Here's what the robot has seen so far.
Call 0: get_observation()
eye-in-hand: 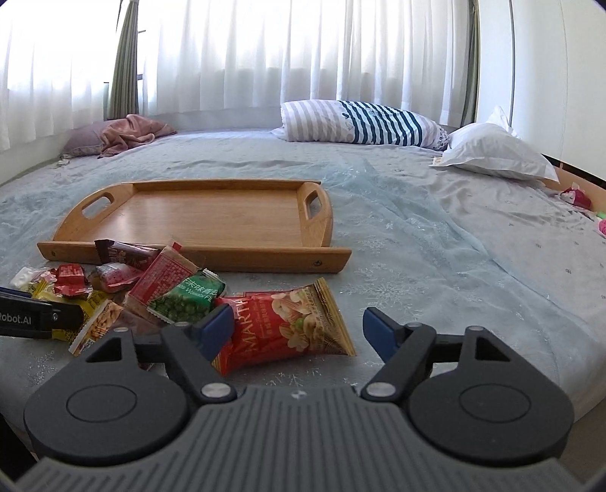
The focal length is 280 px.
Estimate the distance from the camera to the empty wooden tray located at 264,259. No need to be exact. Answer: Around 10 in
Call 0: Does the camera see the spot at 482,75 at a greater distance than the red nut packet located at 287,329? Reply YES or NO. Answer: YES
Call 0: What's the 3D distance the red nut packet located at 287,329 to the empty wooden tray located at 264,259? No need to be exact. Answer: Around 4 in
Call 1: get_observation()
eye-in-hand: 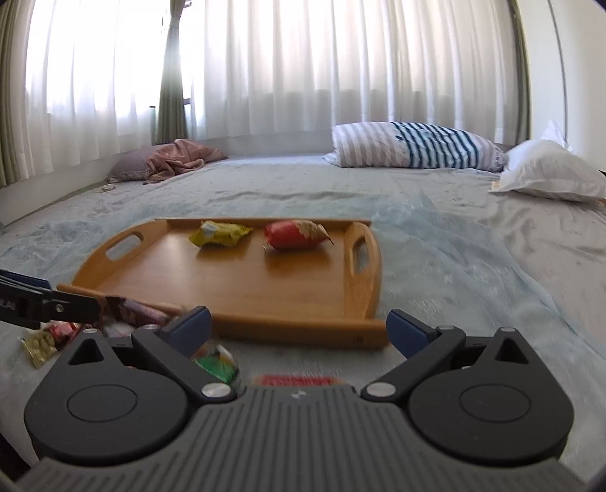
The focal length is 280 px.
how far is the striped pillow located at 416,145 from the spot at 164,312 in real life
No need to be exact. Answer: Around 48 in
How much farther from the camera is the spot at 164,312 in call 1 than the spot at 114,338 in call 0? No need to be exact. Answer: 5 in
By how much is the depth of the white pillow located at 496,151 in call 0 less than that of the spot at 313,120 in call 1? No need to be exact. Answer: 32 in
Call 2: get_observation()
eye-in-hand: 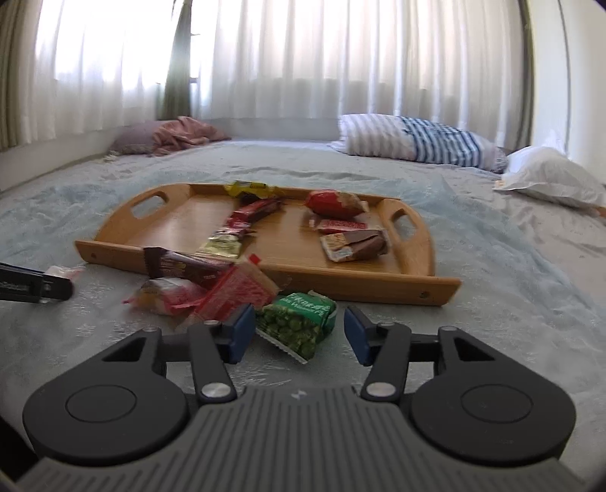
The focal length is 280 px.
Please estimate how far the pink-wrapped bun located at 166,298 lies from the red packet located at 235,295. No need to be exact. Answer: Around 2 in
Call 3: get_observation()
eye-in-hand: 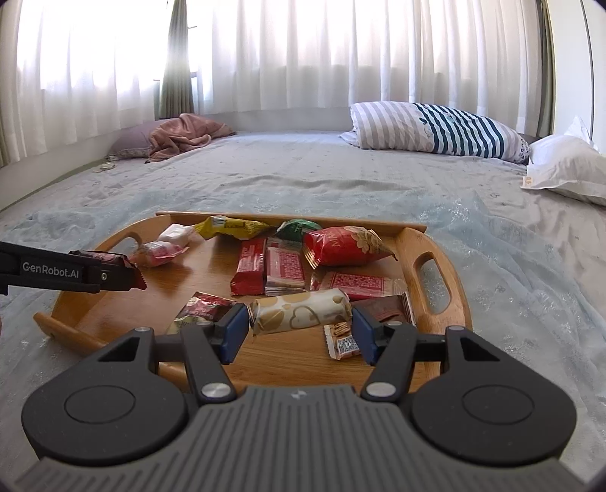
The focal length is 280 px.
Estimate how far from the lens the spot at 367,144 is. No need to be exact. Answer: Around 40 in
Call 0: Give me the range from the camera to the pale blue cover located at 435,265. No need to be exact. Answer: Around 11 in
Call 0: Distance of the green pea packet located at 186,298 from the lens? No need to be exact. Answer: Around 7 in
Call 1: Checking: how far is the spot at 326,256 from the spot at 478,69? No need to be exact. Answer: Around 69 in
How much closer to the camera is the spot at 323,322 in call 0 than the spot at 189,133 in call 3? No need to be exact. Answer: 40 in
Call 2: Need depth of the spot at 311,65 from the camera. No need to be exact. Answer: Around 58 in
